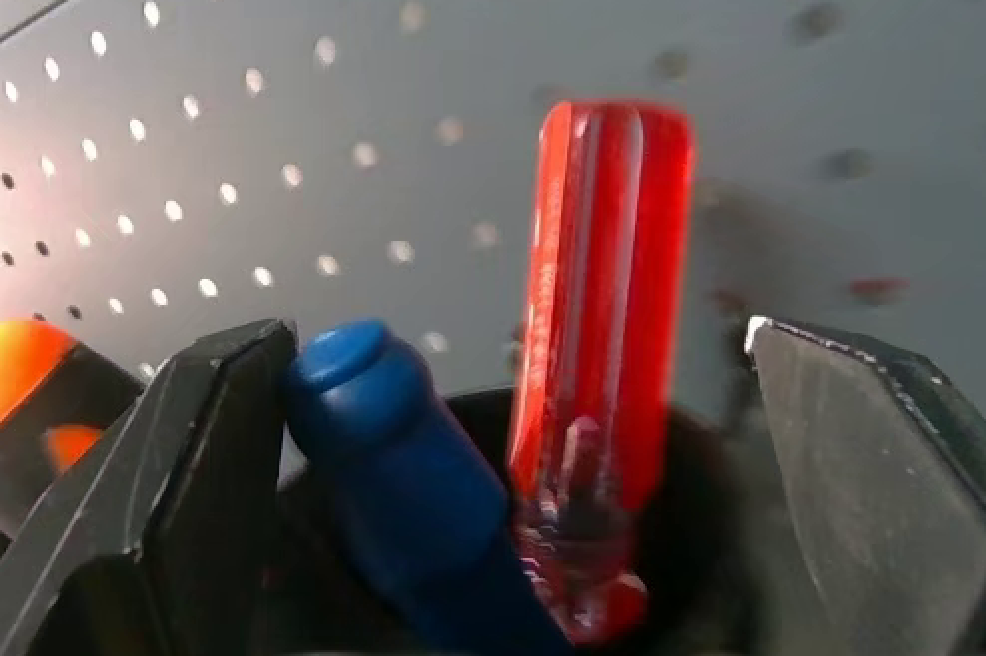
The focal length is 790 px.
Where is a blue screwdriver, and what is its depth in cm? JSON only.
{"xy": [402, 483], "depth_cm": 9.8}
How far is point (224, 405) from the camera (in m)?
0.077
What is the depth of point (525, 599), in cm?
10.3
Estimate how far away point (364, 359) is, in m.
0.094
